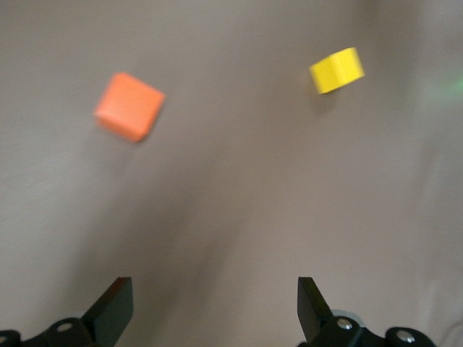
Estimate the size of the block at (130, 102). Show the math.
Real span ≈ 6.1 cm
Edges: (115, 133), (141, 81)
Span in the image = √((141 − 115)² + (133 − 81)²) = 58 px
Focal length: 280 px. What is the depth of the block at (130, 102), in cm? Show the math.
Distance from the camera = focal length × real span ÷ span in the image = 280 × 6.1 ÷ 58 = 29.4 cm
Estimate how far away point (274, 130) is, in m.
0.42
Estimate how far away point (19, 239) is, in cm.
27.1
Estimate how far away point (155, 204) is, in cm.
33.4
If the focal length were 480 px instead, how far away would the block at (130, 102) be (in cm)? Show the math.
Distance from the camera = focal length × real span ÷ span in the image = 480 × 6.1 ÷ 58 = 50.5 cm
